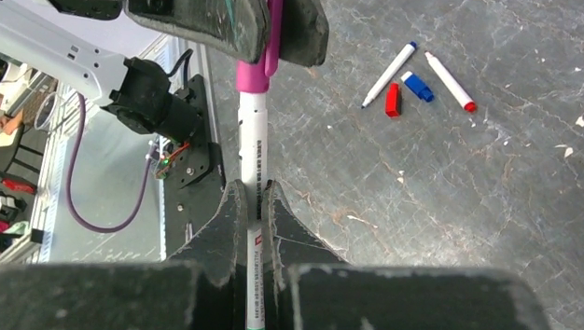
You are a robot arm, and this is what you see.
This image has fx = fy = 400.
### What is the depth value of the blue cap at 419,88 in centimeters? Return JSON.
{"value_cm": 39.4}

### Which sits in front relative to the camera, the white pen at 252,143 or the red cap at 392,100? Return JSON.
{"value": "white pen"}

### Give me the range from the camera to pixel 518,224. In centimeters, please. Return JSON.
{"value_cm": 31.6}

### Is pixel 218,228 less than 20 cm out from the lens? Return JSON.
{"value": true}

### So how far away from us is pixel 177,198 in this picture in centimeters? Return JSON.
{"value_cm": 57.4}

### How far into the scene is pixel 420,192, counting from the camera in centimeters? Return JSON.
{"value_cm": 36.9}

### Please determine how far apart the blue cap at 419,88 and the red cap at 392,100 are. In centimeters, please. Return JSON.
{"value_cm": 2.8}

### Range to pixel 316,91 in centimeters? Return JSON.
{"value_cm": 49.1}

